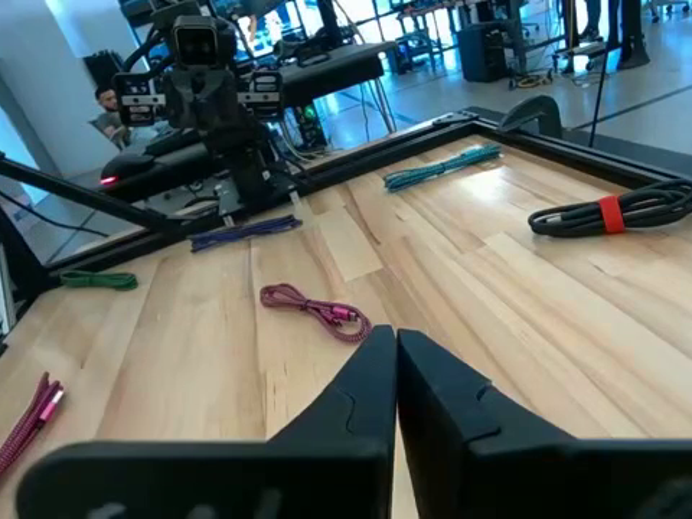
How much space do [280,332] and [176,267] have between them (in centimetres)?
28.0

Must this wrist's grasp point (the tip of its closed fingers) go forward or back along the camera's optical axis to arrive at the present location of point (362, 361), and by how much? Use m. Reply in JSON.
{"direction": "back", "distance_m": 0.025}

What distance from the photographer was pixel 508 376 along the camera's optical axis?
29.6 centimetres

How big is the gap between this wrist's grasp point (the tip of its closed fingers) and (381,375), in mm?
32

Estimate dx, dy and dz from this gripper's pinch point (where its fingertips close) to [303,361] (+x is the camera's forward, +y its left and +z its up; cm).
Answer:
(26.5, 4.7, -6.2)

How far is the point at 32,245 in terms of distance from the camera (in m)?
0.758

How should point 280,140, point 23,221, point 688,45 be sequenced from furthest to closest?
point 688,45 → point 280,140 → point 23,221

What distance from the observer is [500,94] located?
4439 mm

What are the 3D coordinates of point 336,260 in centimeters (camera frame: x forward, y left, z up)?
(51.3, 1.0, -0.1)

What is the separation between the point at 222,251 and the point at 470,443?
1.986 ft

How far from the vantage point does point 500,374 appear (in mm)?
299

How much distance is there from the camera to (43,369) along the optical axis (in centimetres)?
49.6

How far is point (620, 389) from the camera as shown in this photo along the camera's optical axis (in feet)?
0.859

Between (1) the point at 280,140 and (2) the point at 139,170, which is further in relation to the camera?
(2) the point at 139,170

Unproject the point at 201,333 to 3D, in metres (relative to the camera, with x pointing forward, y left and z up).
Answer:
(0.463, 0.143, -0.073)

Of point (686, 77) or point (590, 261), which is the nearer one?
point (590, 261)

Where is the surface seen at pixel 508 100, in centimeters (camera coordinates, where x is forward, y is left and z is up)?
(421.3, -148.0, 144.9)

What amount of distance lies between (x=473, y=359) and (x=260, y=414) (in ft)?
0.512

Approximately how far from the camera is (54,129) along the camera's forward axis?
560.9 cm

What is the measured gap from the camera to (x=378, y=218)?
1.894 feet

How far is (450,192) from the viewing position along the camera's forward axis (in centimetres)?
58.1

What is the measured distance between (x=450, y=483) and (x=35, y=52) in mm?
6798

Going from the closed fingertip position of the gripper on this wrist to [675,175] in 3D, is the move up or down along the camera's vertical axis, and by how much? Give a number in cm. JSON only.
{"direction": "up", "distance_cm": 9.8}

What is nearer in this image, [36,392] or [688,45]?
[36,392]

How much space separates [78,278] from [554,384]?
2.133ft

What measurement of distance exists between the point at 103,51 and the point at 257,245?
20.265 feet

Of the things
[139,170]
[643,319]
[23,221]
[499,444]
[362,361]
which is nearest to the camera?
[499,444]
